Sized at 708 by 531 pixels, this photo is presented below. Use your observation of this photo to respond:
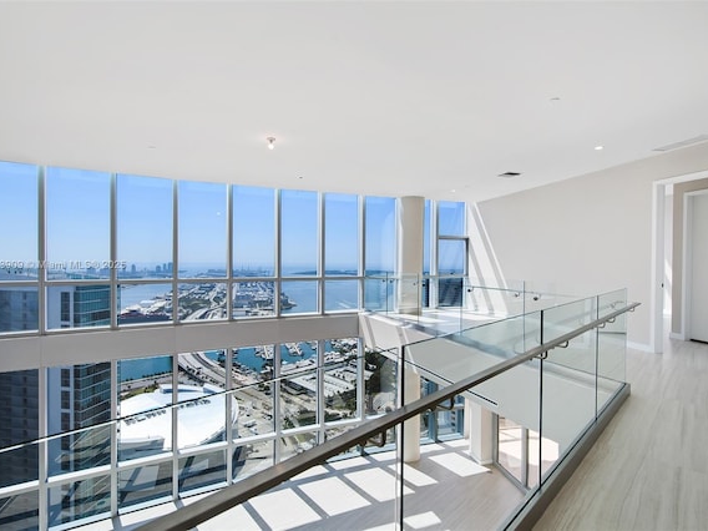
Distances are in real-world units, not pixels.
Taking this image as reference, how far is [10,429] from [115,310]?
7.75ft

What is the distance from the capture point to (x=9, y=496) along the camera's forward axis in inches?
88.3

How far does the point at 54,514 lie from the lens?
7.40 ft

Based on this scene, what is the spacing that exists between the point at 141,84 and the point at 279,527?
343 centimetres

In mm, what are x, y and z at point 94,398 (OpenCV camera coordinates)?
(-4502, 2305, 7038)

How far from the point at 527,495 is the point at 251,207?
732 cm

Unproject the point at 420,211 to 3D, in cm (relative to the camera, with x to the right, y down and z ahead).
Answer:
(154, -124, 906)

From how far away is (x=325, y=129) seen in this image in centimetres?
442

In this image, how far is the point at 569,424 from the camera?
283 centimetres

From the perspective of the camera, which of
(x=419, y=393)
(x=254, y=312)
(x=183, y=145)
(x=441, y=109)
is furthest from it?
(x=254, y=312)

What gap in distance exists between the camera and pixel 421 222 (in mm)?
9098

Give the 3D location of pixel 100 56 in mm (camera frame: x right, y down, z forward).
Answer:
(-1818, -1500, 2910)

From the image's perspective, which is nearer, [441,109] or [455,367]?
[455,367]

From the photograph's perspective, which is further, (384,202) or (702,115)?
(384,202)

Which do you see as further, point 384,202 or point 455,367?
point 384,202

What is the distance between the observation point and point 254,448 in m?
2.23

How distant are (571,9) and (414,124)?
6.64 ft

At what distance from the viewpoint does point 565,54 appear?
9.23 feet

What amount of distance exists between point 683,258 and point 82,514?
8.56 metres

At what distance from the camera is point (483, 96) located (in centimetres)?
353

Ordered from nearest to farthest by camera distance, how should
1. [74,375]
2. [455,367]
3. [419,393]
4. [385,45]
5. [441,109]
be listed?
1. [419,393]
2. [455,367]
3. [385,45]
4. [441,109]
5. [74,375]

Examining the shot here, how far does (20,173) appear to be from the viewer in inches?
259

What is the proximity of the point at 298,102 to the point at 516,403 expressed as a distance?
129 inches
